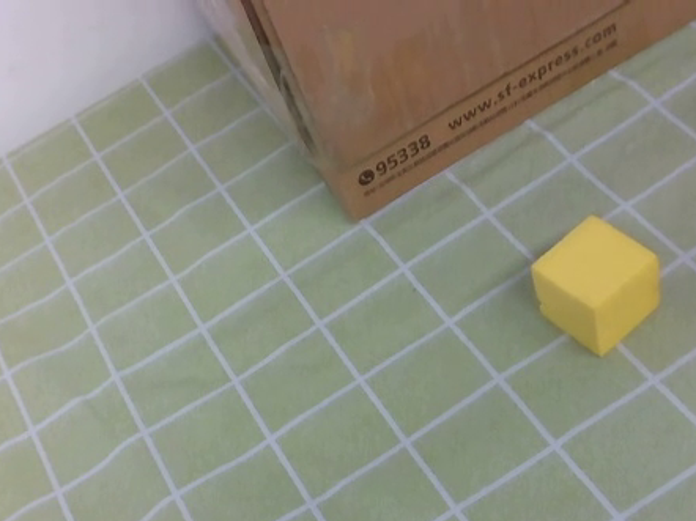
Prompt: I'm about to grab the yellow foam cube at (596,280). How wide is it in centimetres?
Response: To grasp the yellow foam cube at (596,280), the gripper must open about 4.8 cm.

Prompt: Distance of the yellow foam cube at (596,280) from the lens in centimetres?
Response: Along the camera's viewing axis, the yellow foam cube at (596,280) is 38.1 cm out.

